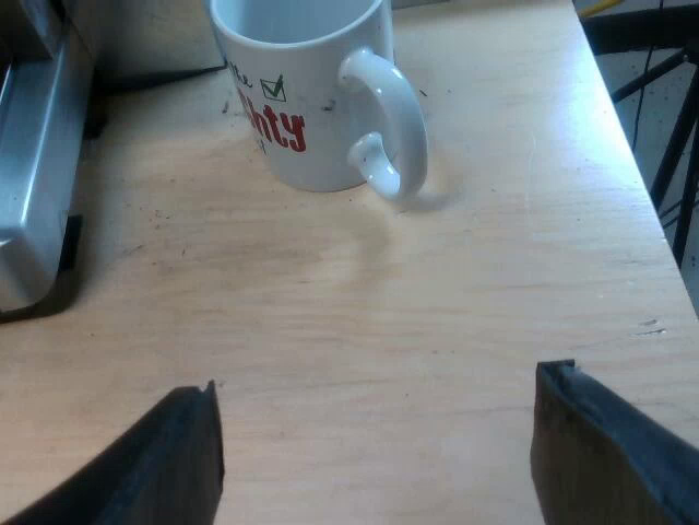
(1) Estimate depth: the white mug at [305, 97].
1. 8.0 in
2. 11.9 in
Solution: 2. 11.9 in
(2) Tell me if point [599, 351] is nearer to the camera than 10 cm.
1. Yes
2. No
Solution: 2. No
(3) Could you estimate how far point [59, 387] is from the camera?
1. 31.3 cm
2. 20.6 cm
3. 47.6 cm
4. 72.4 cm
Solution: 1. 31.3 cm
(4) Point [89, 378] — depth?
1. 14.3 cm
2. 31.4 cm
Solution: 2. 31.4 cm
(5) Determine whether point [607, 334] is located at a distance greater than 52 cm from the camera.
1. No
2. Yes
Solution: 1. No
